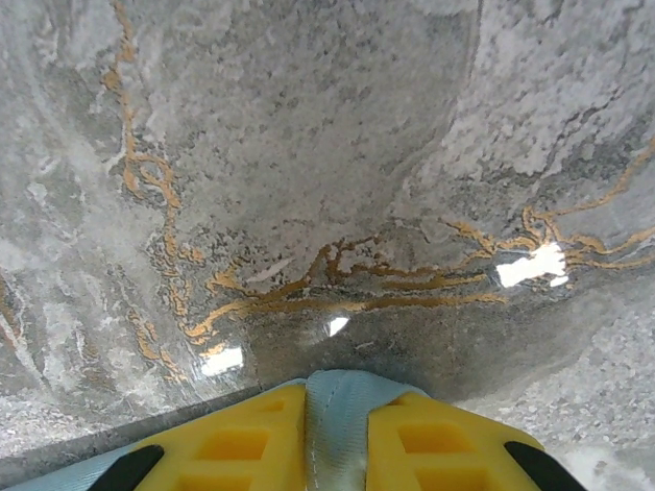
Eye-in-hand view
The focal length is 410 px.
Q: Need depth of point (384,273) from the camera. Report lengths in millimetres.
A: Approximately 80 mm.
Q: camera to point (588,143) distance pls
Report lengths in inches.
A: Estimated at 2.6 in.
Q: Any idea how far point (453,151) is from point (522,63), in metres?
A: 0.016 m or so.
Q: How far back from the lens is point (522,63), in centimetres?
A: 6.3 cm, roughly.
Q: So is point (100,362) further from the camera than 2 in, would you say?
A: yep
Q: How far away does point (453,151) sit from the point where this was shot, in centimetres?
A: Point (453,151) sits about 6.9 cm away.
